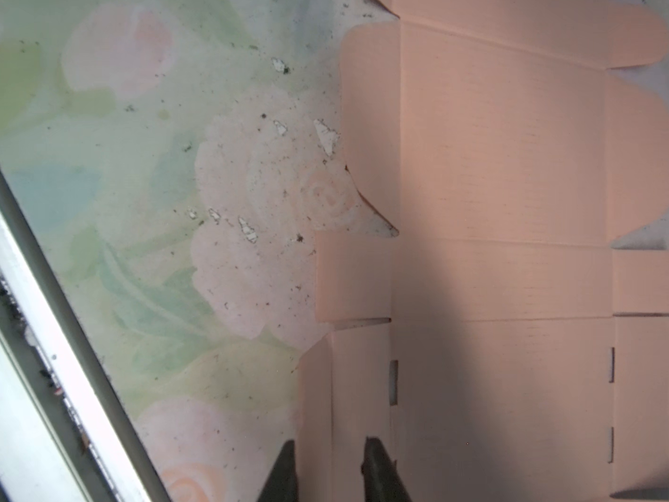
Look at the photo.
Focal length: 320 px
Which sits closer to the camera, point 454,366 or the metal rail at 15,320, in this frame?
It's the metal rail at 15,320.
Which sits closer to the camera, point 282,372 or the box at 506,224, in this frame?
It's point 282,372.
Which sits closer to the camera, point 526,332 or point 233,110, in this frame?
It's point 233,110.
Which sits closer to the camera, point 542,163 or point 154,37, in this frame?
It's point 154,37.
